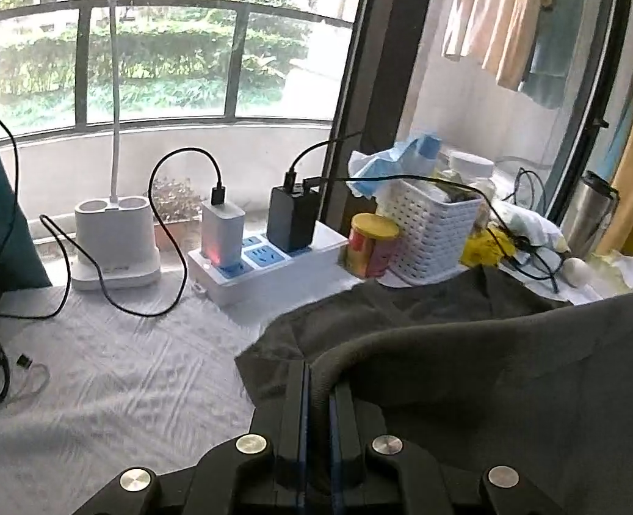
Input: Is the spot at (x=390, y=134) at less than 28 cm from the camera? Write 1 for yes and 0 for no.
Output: 0
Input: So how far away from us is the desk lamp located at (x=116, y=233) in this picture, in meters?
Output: ~0.346 m
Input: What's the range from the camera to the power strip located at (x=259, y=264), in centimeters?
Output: ~37.6 cm
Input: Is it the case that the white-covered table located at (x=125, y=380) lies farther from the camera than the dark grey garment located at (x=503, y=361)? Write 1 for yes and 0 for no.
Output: 1
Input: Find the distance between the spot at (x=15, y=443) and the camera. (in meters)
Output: ~0.170 m
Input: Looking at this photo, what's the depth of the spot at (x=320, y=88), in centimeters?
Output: ~195.1 cm
